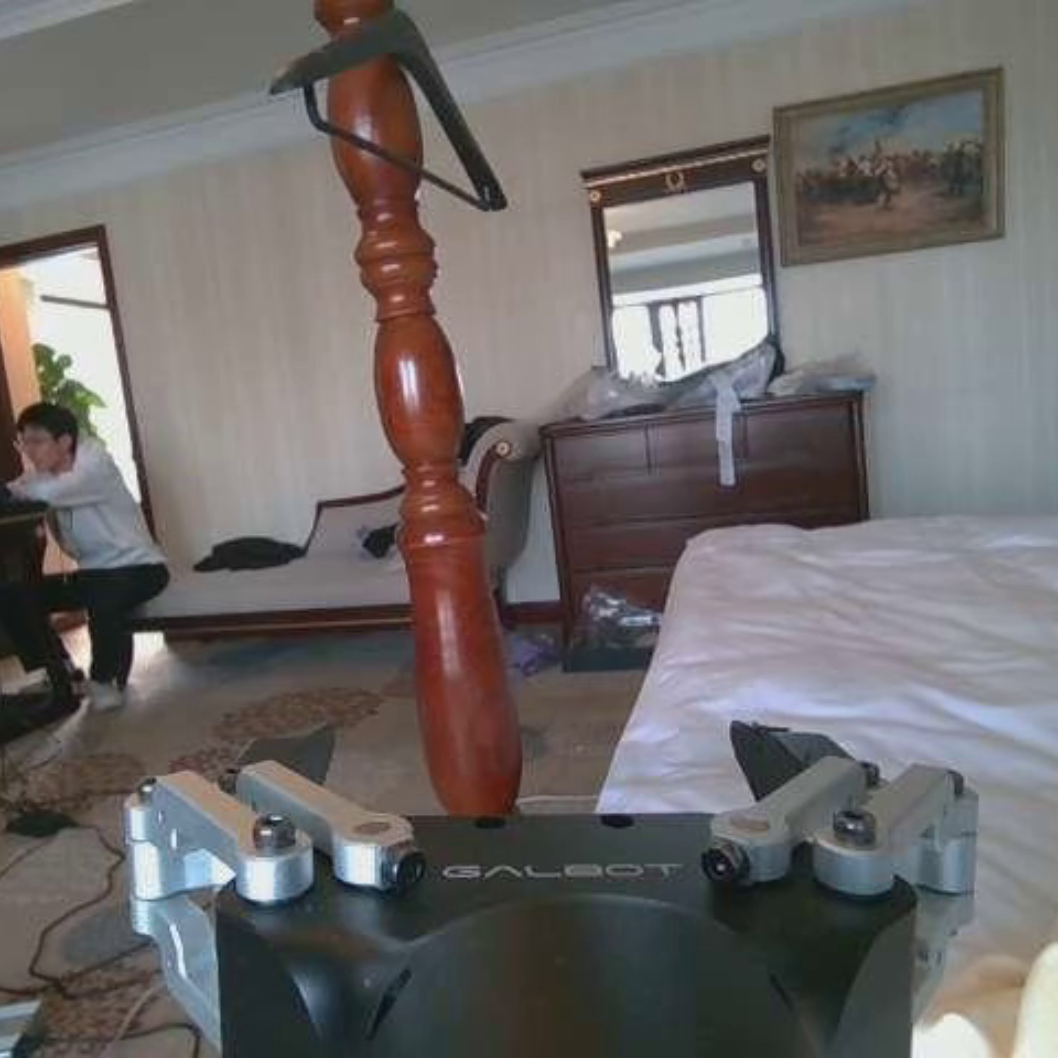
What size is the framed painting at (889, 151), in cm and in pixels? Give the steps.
True size ≈ 61.0 cm
Opposite edges: (882, 90), (902, 249)
Apparent size = sqrt((902 - 882)^2 + (249 - 90)^2) = 160 px
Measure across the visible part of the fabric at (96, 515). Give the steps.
True size ≈ 33.0 cm
Opposite edges: (57, 539), (131, 495)
Apparent size = sqrt((131 - 57)^2 + (539 - 495)^2) = 86 px
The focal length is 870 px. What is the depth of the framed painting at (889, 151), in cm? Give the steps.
Depth = focal length * true size / apparent size = 870 * 61.0 / 160 = 331.7 cm
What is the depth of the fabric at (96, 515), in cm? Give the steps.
Depth = focal length * true size / apparent size = 870 * 33.0 / 86 = 333.8 cm
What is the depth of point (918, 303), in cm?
341.4
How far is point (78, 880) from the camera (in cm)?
197.4
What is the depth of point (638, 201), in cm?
357.0
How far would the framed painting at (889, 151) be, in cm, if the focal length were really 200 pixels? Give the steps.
Depth = focal length * true size / apparent size = 200 * 61.0 / 160 = 76.2 cm
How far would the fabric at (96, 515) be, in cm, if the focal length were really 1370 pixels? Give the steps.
Depth = focal length * true size / apparent size = 1370 * 33.0 / 86 = 525.7 cm
